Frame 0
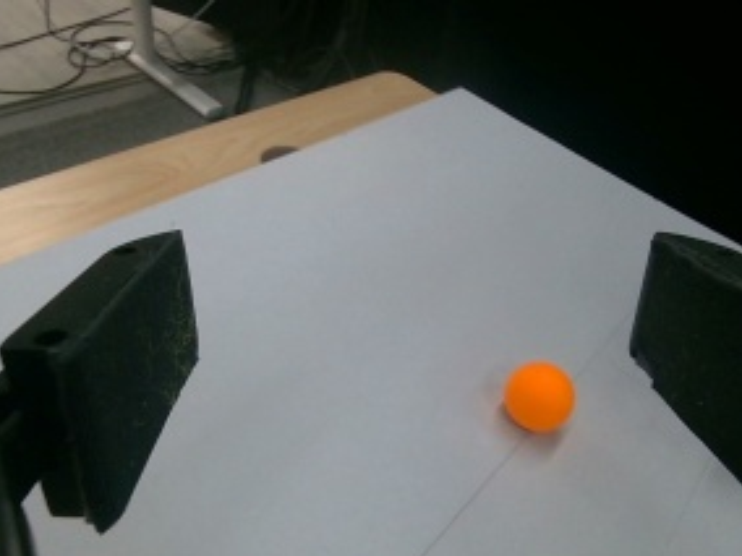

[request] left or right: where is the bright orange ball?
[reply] right
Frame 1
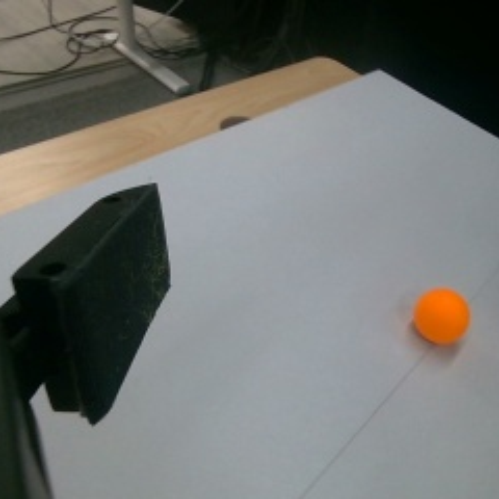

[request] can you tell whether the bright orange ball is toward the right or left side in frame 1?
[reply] right
